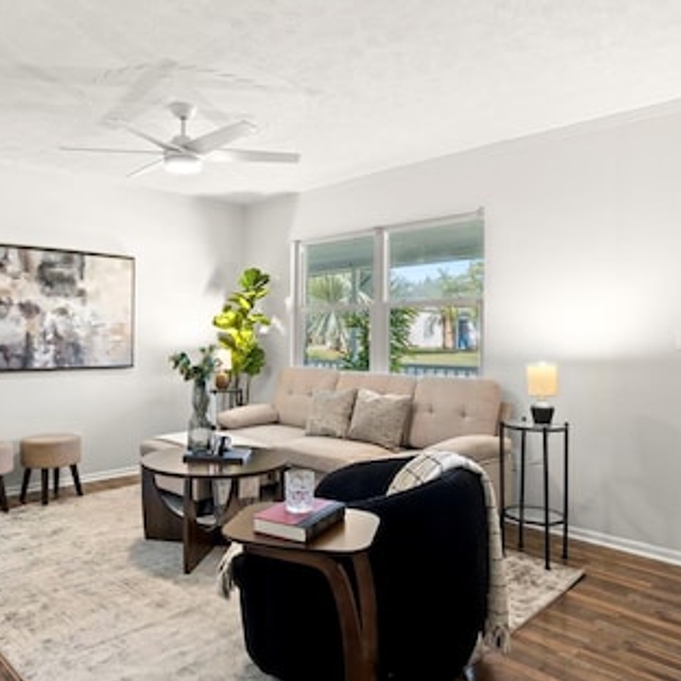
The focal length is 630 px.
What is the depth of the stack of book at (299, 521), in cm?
187.6
